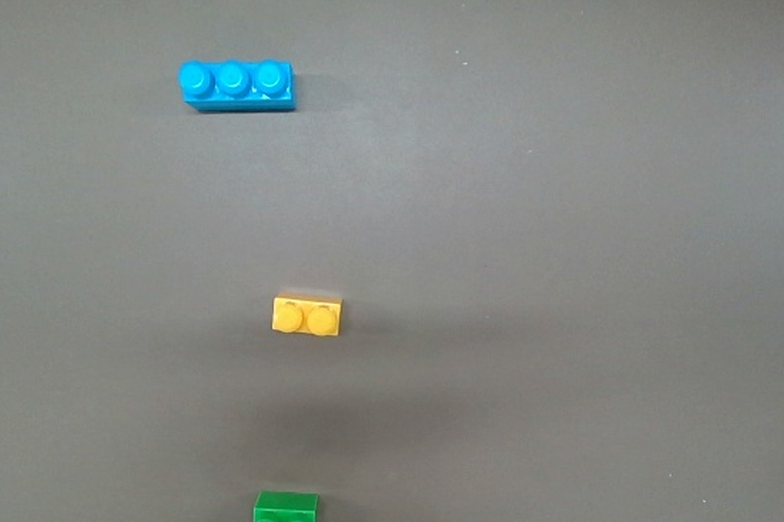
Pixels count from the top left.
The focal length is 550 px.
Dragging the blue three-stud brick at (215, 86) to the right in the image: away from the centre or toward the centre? toward the centre
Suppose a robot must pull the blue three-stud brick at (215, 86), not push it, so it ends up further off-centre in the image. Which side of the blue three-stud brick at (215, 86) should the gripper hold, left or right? left
